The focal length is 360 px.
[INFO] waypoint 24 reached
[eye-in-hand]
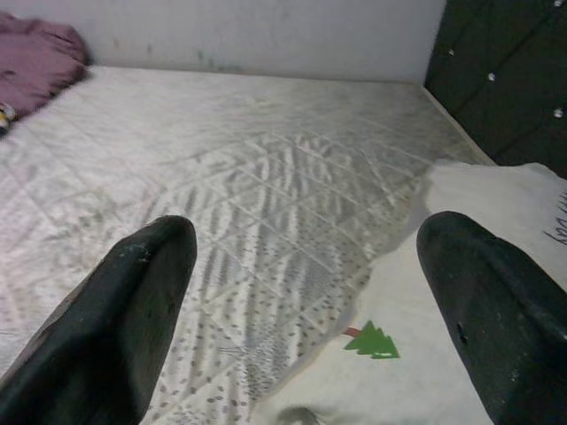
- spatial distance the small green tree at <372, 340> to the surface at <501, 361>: 29 centimeters
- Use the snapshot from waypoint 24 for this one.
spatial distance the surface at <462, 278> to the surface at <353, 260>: 52 centimeters
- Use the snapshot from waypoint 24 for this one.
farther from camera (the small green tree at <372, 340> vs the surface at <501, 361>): the small green tree at <372, 340>
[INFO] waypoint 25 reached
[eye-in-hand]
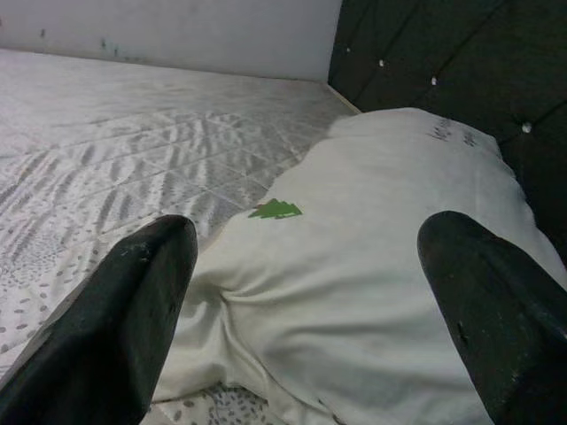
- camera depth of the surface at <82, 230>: 45 centimeters
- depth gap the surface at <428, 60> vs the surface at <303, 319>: 55 centimeters
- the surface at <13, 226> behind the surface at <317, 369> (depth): 17 centimeters
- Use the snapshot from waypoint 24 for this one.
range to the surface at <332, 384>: 32 centimeters
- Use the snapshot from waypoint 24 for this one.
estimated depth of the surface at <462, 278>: 8 centimeters
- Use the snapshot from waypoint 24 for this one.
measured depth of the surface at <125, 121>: 94 centimeters
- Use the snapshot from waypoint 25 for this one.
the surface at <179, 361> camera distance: 30 centimeters
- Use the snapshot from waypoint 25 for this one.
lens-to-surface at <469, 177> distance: 37 centimeters
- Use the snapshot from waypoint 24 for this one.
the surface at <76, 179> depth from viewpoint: 73 centimeters
